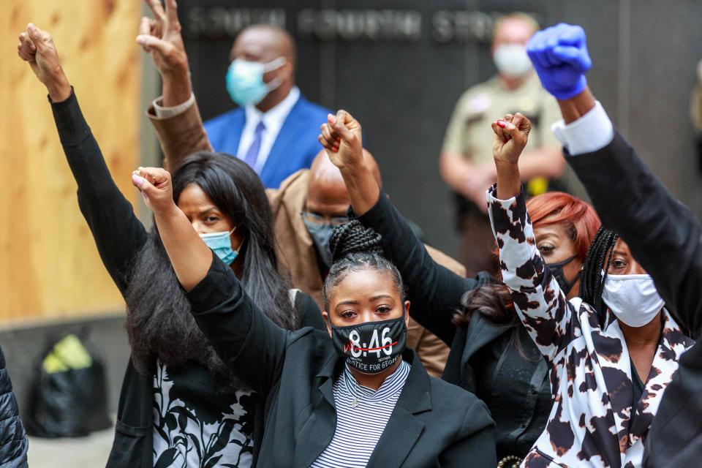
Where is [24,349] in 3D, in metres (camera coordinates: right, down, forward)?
(-2.10, 0.75, 12.77)

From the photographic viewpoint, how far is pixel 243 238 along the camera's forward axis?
7.29 m

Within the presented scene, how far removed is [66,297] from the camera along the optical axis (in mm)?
13789

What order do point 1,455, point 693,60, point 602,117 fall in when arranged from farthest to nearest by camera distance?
1. point 693,60
2. point 1,455
3. point 602,117

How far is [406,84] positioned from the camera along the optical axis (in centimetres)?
1684

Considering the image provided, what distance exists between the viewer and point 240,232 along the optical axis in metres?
7.27

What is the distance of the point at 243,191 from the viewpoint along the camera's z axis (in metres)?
7.26

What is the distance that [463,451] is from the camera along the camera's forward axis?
5.82 meters

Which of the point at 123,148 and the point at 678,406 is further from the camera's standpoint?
the point at 123,148

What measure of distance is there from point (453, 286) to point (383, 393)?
3.83ft

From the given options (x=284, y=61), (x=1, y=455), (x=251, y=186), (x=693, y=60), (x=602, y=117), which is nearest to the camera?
(x=602, y=117)

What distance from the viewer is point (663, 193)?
4.19 m

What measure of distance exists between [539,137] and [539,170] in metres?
0.24

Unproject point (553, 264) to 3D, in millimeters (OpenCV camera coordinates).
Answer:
(702, 105, 6895)

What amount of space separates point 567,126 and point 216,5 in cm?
1255

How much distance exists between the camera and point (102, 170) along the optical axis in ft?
22.3

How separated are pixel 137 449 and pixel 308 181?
7.73 feet

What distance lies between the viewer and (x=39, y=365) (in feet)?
41.3

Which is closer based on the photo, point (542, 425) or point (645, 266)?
point (645, 266)

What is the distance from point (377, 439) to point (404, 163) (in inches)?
439

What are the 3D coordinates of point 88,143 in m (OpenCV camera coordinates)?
(-0.90, -0.31, 6.79)

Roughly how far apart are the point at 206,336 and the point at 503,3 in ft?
35.3
